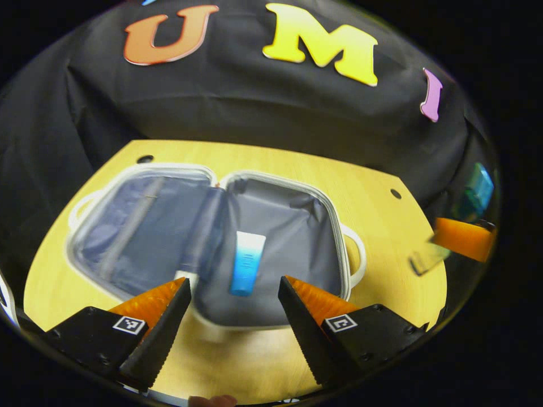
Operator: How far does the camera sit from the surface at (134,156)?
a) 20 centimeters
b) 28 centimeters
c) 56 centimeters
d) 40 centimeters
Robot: d
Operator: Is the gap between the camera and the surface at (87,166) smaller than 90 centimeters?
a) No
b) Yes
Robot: b
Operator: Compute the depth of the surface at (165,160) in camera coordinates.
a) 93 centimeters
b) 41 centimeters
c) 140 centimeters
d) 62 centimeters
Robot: b
